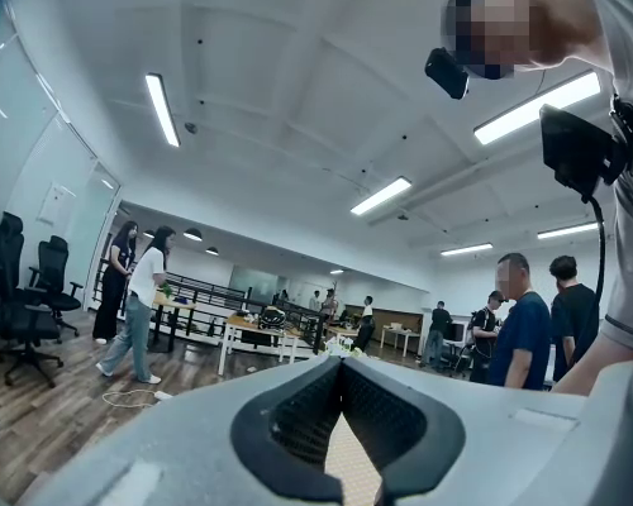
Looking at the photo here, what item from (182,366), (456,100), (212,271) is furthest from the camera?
(212,271)

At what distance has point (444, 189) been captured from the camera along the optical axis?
279.7 cm

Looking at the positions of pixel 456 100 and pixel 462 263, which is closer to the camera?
pixel 456 100

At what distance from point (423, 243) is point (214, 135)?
5.41m

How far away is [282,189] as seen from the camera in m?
4.12

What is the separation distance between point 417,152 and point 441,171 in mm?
577

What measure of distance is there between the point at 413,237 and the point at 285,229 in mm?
3410

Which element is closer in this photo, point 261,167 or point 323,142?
point 323,142

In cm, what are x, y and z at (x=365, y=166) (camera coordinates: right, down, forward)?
(83.9, -155.2, 316.4)

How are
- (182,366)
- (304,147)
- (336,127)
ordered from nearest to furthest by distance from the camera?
(182,366) → (336,127) → (304,147)

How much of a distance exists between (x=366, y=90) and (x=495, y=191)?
2.71 metres

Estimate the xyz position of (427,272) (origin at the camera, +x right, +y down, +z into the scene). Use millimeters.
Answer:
(3305, 571, 5121)

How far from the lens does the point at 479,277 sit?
153.23 inches

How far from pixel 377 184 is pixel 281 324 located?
3.02m

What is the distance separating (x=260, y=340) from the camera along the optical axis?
3.77 meters

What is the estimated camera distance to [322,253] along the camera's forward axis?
407.3cm

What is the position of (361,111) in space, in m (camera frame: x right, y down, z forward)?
(0.569, -1.941, 2.238)

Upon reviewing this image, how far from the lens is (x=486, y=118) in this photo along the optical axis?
1.56 meters

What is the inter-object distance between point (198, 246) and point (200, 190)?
96.34 inches

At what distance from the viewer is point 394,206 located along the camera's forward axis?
3.83 meters

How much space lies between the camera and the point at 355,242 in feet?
14.60

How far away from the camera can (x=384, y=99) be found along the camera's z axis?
6.441 feet

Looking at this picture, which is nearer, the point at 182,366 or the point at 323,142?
the point at 182,366
